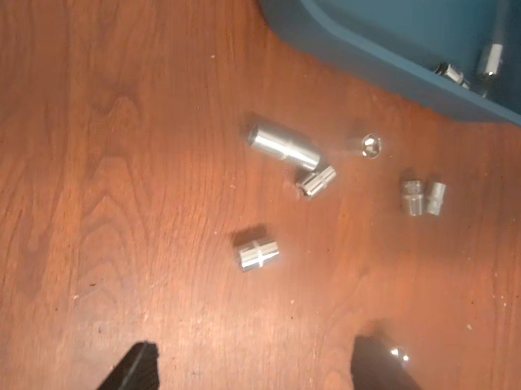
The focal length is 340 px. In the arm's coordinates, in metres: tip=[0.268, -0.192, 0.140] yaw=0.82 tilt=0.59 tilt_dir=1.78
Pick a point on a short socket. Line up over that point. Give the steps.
Short socket: at (261, 251)
Where the gripper would land: (188, 237)
Offset right in the image ≈ 0.045 m
Offset up in the image ≈ -0.009 m
Image right, in the arm's axes = (cos(yaw), sin(yaw)) = (cos(0.82), sin(0.82)) = (0.682, 0.731)
Image up, in the arm's axes = (-sin(yaw), cos(yaw)) = (-0.731, 0.682)
Move = offset right × image right + offset up × image up = 0.045 × (0.682, 0.731) + (-0.009) × (-0.731, 0.682) = (0.037, 0.027) m
Target = tip + move = (0.268, -0.192) + (0.037, 0.027) = (0.305, -0.165) m
Length of the move = √(0.037² + 0.027²) = 0.046 m
Lined up to begin with (within 0.02 m)? 0.046 ≥ 0.02, so no
